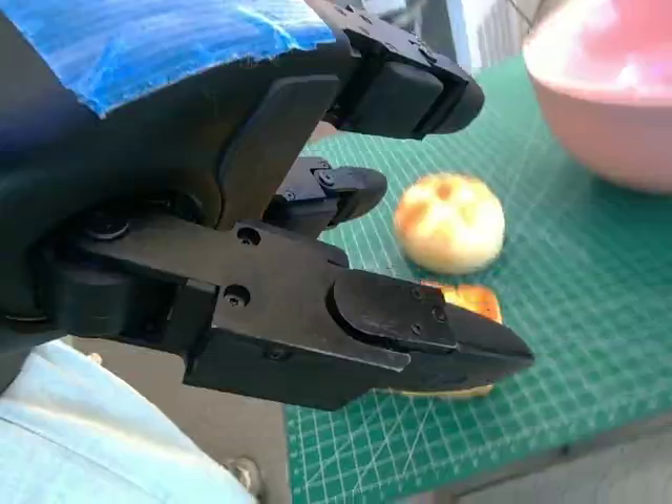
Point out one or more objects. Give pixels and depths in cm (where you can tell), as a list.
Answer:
- loaf (464, 302)
- bun (450, 221): 28.1 cm

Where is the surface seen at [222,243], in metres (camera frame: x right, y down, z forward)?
(-0.019, -0.002, 0.069)

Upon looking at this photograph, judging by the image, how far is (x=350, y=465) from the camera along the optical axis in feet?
0.718

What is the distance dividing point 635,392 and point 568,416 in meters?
0.034

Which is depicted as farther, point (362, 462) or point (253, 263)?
point (362, 462)

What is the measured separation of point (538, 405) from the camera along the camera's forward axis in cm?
20.8

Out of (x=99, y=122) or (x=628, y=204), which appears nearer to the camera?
(x=99, y=122)

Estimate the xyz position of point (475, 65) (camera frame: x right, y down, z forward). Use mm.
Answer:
(502, -676, 1461)

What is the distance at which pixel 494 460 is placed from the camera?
0.197 meters

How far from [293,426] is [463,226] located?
16.9 centimetres

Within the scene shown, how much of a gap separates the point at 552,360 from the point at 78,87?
241 mm

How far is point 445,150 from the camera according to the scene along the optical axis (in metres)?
0.412

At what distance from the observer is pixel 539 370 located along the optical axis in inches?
8.68

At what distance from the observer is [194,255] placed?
0.065 m

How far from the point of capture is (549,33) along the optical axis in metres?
0.295

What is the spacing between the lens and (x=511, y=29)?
1.750m

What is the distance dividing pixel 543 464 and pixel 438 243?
0.466 feet
